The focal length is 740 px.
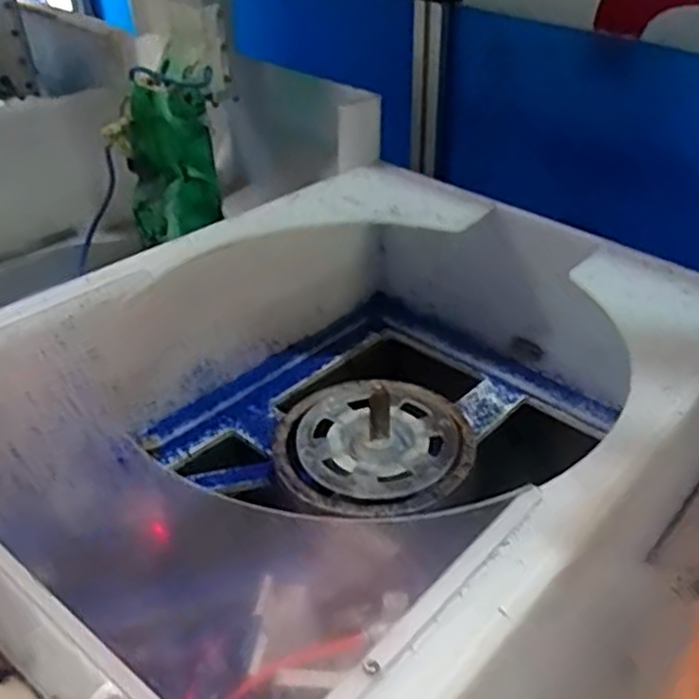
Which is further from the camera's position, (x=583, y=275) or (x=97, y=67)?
(x=97, y=67)

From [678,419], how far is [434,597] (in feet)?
0.76

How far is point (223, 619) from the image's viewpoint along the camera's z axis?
1.904 ft

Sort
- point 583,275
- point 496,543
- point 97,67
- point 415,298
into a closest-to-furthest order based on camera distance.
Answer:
1. point 496,543
2. point 583,275
3. point 415,298
4. point 97,67

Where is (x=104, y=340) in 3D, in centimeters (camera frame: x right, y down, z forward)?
(-19.6, -0.6, 64.3)

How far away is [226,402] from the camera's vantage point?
31.52 inches

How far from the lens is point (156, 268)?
67.9 cm

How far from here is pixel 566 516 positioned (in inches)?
16.46

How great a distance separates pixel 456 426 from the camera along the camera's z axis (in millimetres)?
655

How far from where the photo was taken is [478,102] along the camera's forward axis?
911mm

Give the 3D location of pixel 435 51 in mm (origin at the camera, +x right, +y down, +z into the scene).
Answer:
(112, -360, 900)

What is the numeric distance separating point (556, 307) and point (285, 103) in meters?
0.43

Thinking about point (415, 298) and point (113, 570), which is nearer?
point (113, 570)

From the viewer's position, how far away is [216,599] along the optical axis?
1.924 ft

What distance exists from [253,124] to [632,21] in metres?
0.49

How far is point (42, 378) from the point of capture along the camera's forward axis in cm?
55.1

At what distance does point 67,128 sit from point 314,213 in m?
0.57

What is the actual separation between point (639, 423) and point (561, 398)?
0.31 m

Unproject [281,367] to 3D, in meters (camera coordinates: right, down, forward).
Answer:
(-0.069, 0.022, 0.852)

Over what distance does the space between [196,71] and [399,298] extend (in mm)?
354

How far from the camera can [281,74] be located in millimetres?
930

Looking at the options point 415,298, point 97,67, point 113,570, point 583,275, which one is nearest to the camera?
point 113,570
